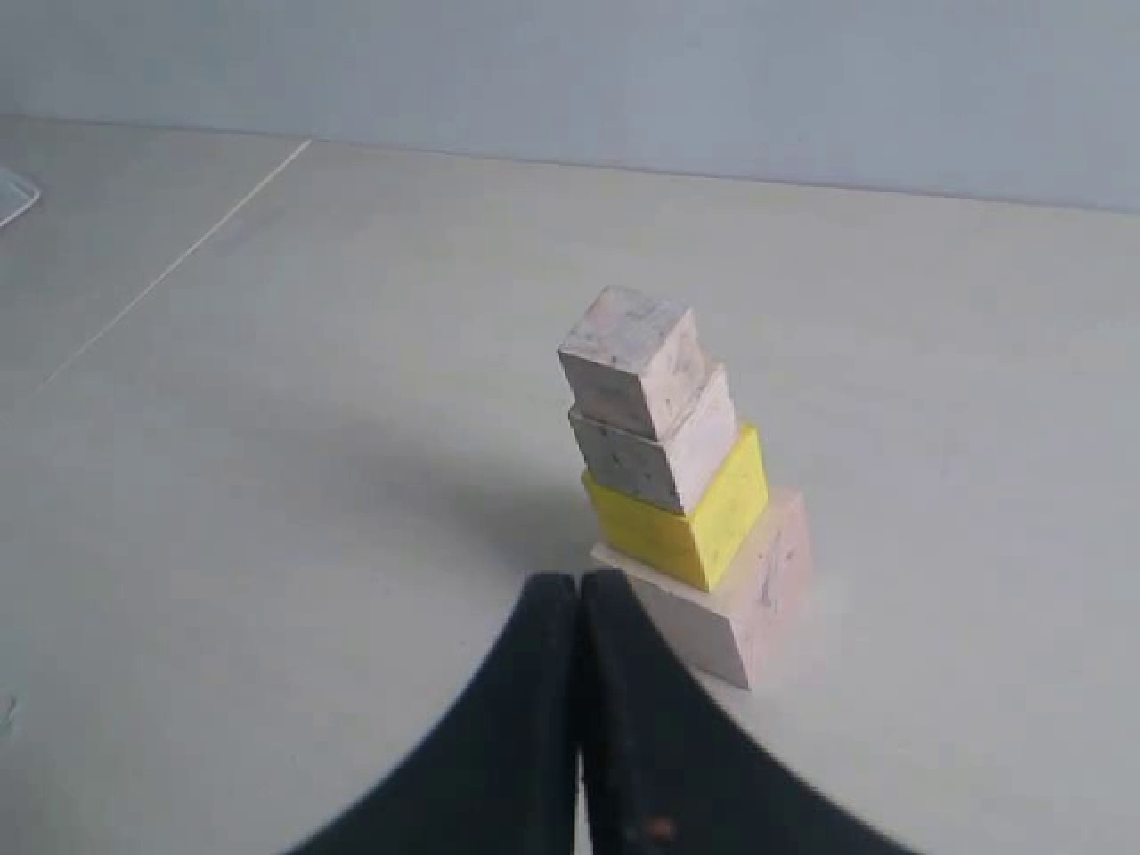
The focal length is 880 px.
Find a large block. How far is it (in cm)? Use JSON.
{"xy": [635, 364], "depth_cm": 31.7}
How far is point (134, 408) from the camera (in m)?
0.778
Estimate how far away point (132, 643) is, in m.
0.603
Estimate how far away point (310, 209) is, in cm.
92.2
